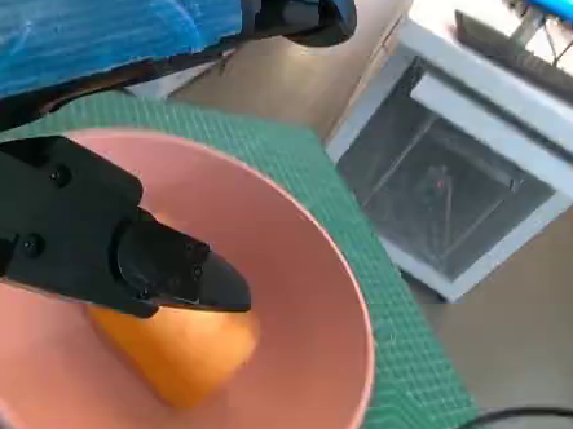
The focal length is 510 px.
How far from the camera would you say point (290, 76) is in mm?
2160

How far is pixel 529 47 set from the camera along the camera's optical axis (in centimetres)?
128.8

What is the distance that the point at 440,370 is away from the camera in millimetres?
408

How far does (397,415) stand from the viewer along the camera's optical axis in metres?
0.355

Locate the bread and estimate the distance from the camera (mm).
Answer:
[185,348], 255 mm

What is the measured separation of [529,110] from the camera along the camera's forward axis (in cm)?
103.9

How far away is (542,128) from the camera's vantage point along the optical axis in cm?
105.2

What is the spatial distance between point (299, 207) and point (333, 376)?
100 millimetres

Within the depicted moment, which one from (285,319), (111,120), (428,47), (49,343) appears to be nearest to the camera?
(49,343)

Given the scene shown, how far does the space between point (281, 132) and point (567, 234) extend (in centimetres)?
237.6

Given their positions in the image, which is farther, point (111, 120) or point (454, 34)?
point (454, 34)

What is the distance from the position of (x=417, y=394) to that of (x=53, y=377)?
0.847 feet

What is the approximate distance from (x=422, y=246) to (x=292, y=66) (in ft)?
3.542

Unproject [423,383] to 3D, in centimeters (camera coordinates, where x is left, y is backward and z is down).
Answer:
(-10.1, -38.9, 12.4)

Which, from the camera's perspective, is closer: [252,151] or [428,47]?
[252,151]

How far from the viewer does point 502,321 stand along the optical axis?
67.84 inches

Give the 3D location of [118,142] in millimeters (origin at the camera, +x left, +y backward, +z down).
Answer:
(90, -266, -39)

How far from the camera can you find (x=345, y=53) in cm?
265.3
